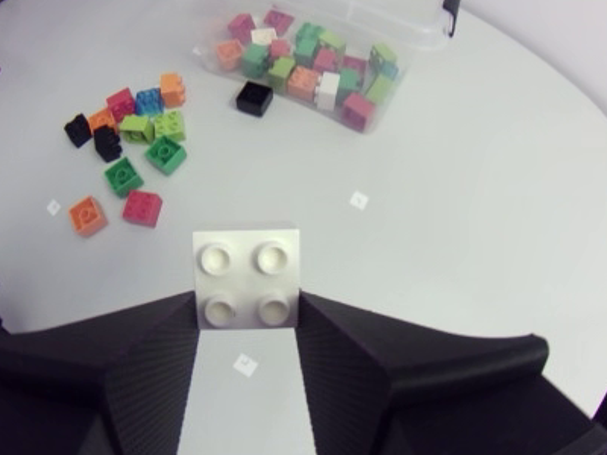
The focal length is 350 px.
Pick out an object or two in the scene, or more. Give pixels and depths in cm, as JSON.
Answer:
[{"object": "white brick", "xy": [251, 264], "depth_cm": 9.6}]

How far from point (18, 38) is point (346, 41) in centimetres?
65.5

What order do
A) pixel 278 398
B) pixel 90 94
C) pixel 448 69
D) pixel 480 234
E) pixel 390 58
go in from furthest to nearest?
pixel 448 69 → pixel 90 94 → pixel 480 234 → pixel 278 398 → pixel 390 58

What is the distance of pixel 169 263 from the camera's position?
1.042 feet

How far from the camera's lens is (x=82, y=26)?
17.09 inches

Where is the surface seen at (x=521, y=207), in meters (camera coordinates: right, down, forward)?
(0.269, -0.020, 0.362)

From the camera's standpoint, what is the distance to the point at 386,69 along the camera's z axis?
270mm

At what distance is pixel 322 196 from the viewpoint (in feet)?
1.15

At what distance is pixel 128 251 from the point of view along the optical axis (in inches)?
12.54

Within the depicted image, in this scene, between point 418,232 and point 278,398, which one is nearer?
point 278,398

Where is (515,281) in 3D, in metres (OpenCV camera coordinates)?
(0.240, 0.062, 0.333)

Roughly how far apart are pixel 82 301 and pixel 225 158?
21.7cm

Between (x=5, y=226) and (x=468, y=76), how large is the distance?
661mm

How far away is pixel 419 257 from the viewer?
335 mm

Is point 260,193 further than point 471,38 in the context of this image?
No

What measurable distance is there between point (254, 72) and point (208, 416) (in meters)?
0.37

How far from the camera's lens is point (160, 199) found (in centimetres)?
32.8

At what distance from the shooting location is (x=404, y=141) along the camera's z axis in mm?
378
